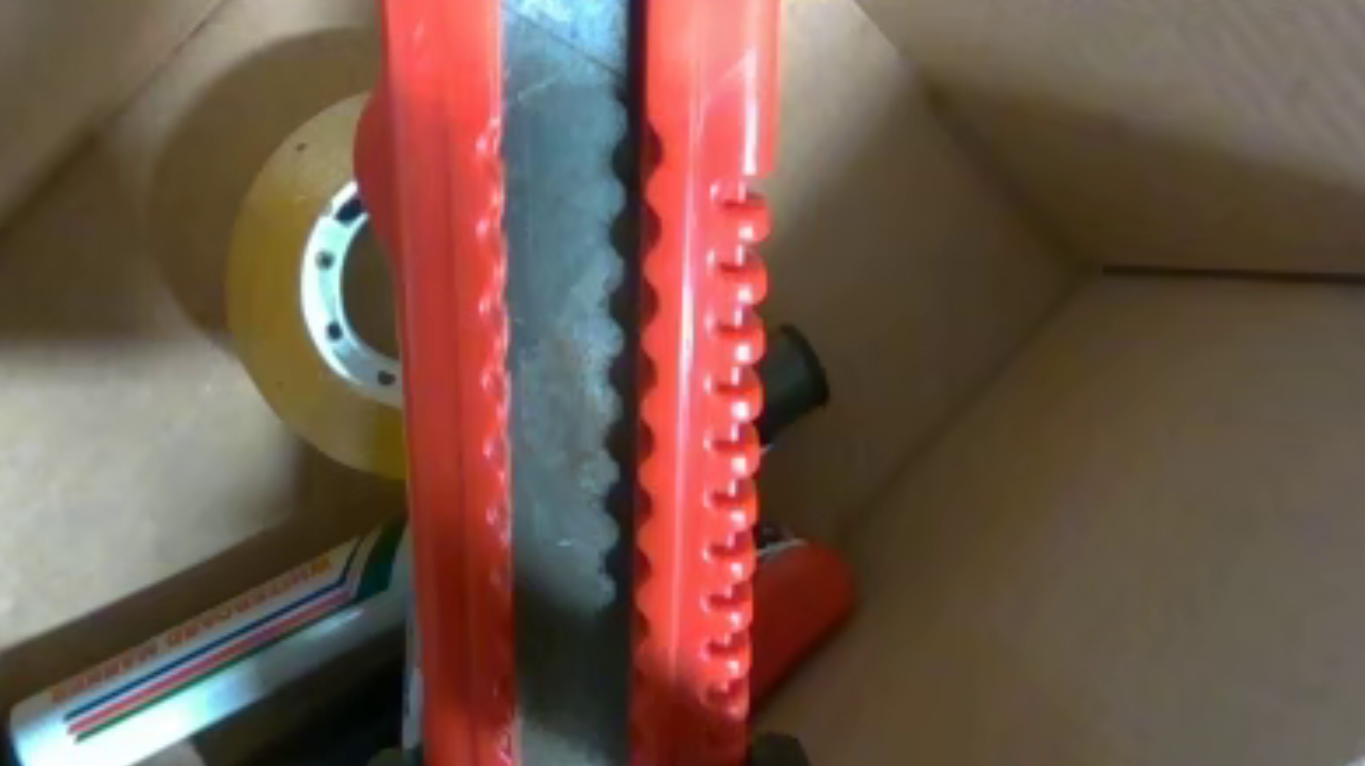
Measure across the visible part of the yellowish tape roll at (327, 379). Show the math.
Real span ≈ 4.4 cm
Edges: (285, 141), (330, 456)
Span in pixels = √((330 − 285)² + (456 − 141)²) = 318 px
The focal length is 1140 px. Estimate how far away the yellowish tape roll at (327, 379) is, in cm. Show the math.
Depth = focal length × real span / span in pixels = 1140 × 4.4 / 318 = 15.8 cm
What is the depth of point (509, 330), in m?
0.070
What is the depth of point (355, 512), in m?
0.176
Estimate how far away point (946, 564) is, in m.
0.163
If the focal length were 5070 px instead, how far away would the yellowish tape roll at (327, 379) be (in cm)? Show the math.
Depth = focal length × real span / span in pixels = 5070 × 4.4 / 318 = 70.2 cm
